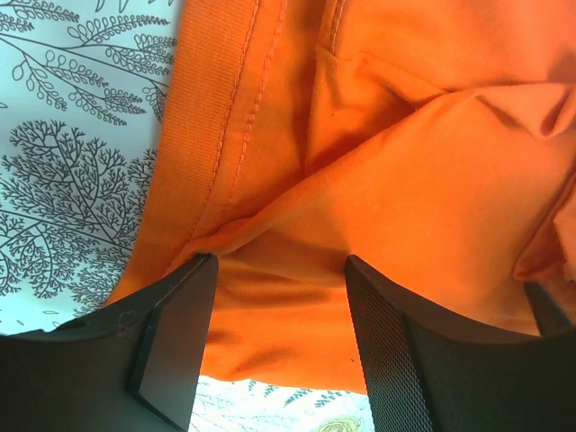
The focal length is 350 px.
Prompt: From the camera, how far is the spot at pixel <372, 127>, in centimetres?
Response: 12.3 cm.

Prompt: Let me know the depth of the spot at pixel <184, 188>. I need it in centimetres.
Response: 12.7 cm.

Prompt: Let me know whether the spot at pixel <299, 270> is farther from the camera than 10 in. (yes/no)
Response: No.

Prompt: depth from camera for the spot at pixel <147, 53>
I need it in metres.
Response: 0.108 m.

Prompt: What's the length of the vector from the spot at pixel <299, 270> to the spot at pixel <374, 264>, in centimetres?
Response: 3.5 cm.

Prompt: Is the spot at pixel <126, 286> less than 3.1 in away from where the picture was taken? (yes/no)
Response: No.

